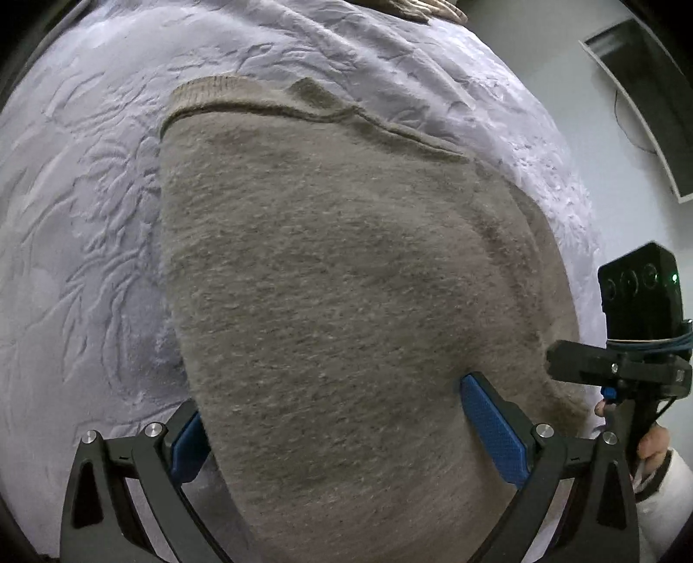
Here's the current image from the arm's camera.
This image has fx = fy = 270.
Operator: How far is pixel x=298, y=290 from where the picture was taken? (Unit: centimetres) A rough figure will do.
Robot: roughly 7 centimetres
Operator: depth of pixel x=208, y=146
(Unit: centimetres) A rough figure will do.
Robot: roughly 7 centimetres
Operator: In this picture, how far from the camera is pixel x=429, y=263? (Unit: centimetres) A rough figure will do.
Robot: roughly 10 centimetres
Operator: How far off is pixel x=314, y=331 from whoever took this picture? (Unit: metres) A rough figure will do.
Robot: roughly 0.07 metres
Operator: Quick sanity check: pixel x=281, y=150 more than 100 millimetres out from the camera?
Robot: no
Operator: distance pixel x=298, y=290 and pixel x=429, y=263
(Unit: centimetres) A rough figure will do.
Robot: roughly 5 centimetres
